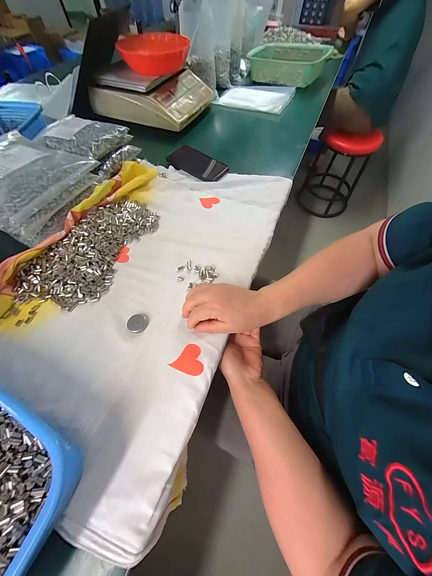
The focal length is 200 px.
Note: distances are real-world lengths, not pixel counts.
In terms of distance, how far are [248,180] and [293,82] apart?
0.665 m

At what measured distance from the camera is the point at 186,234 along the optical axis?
42.2 cm

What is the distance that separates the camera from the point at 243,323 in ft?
0.940

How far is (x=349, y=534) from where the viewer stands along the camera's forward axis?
19.9 cm

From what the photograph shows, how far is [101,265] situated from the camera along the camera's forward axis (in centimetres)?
37.5

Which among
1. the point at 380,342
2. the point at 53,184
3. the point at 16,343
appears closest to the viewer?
the point at 380,342

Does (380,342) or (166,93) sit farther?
(166,93)

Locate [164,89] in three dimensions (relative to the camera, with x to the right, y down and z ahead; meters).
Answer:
(-0.149, -0.580, 0.599)

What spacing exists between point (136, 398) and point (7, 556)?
0.147 m

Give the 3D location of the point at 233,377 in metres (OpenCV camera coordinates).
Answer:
(0.027, 0.135, 0.309)

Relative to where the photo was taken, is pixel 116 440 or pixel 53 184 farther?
pixel 53 184

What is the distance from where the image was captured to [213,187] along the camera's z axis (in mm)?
494

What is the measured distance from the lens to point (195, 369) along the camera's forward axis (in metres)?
0.290

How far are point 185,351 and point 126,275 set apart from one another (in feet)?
0.593

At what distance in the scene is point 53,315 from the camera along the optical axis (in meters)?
0.336

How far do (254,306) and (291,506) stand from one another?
0.218m

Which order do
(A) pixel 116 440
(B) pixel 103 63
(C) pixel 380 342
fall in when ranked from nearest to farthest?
(C) pixel 380 342 < (A) pixel 116 440 < (B) pixel 103 63

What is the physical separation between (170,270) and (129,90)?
57.9 cm

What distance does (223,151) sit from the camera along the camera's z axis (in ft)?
2.706

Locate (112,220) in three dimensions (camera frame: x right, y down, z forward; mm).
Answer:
(-213, -138, 420)

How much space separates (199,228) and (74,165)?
0.860ft

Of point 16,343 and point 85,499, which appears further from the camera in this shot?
point 16,343

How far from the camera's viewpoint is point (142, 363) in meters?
0.295
